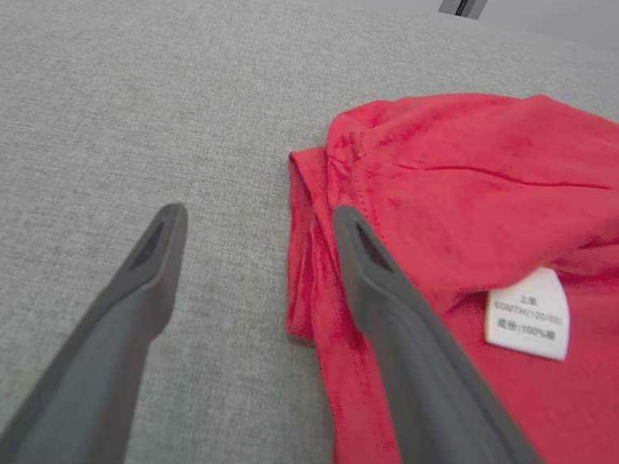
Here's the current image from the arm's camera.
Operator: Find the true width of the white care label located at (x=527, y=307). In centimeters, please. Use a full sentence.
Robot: A grasp on the white care label located at (x=527, y=307) requires a jaw opening of about 2.6 cm.
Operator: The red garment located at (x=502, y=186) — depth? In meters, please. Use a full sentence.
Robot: Along the camera's viewing axis, the red garment located at (x=502, y=186) is 0.161 m out.
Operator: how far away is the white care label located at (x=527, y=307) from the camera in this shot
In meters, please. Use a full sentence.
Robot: The white care label located at (x=527, y=307) lies at roughly 0.125 m from the camera.
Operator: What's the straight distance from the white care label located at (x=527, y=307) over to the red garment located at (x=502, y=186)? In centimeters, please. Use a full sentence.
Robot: From the white care label located at (x=527, y=307) to the red garment located at (x=502, y=186) it is 5.5 cm.
